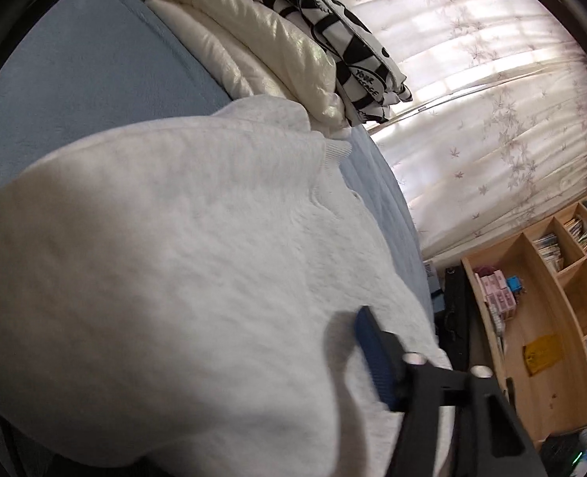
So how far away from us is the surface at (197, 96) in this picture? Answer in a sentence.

The scene depth at the surface at (197, 96) is 15.7 cm.

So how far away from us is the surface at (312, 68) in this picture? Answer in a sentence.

The scene depth at the surface at (312, 68) is 17.1 cm.

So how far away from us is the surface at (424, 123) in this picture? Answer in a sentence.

The scene depth at the surface at (424, 123) is 103.3 cm.

